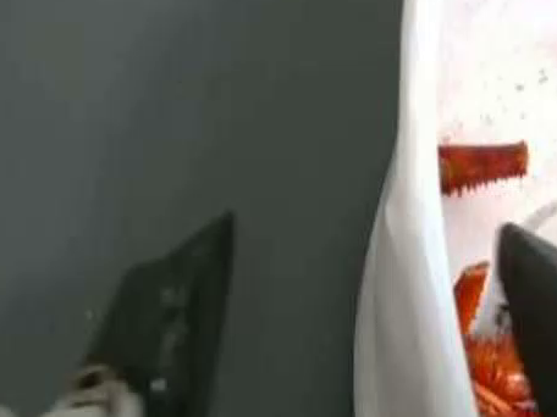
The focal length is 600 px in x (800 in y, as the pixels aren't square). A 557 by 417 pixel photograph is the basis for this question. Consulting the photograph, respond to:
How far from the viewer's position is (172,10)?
8.10 inches

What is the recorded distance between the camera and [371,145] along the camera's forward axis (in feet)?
0.665

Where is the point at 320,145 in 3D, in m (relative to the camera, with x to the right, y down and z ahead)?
(0.014, -0.015, 0.199)

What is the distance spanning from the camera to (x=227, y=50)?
0.671 ft

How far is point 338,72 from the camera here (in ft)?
0.690

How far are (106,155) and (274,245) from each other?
0.177 feet

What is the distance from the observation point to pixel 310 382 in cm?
17.0

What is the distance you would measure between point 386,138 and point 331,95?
0.072ft

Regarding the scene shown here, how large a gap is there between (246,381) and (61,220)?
0.063 metres

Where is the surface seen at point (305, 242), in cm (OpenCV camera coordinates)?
(0.9, 0.8, 18.6)

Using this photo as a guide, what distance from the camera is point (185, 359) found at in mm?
96

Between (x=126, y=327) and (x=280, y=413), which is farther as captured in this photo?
(x=280, y=413)

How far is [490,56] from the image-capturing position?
19.0 cm

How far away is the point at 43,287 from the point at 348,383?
0.288 ft

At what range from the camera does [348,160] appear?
19.9cm

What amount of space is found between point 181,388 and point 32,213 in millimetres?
97

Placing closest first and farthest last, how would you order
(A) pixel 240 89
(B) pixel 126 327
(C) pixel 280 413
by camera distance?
(B) pixel 126 327 < (C) pixel 280 413 < (A) pixel 240 89

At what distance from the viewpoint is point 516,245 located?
0.120 metres

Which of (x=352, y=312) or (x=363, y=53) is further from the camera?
(x=363, y=53)

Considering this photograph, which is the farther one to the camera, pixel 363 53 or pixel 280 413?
pixel 363 53

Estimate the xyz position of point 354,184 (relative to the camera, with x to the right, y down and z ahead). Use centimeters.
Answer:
(2.6, -0.6, 19.6)

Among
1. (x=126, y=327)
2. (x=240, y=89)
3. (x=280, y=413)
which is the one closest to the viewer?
(x=126, y=327)
